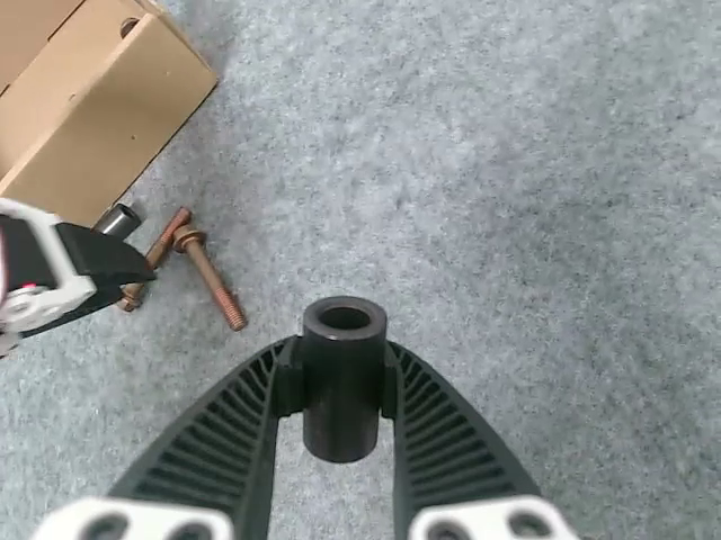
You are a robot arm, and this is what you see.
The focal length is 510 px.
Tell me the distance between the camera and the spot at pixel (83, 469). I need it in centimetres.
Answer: About 30.9 cm
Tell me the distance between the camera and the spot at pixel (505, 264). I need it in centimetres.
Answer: About 26.2 cm
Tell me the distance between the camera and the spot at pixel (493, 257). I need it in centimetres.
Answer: About 26.5 cm
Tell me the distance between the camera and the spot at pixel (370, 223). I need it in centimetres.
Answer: About 29.2 cm
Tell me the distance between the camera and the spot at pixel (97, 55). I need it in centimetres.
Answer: About 40.5 cm
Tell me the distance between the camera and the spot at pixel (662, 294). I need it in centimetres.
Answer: About 23.6 cm
